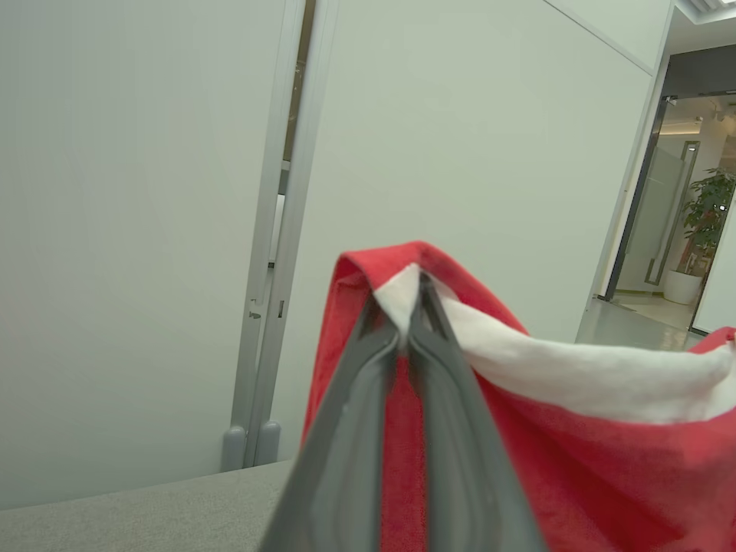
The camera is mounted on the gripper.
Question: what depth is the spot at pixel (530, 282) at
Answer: Close to 1019mm.

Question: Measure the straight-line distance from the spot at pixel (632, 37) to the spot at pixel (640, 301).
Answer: Straight line: 3933mm.

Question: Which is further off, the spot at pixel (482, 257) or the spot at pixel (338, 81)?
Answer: It's the spot at pixel (482, 257).

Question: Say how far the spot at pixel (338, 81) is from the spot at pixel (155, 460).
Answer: Estimated: 762mm.

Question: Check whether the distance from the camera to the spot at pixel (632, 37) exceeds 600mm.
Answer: yes

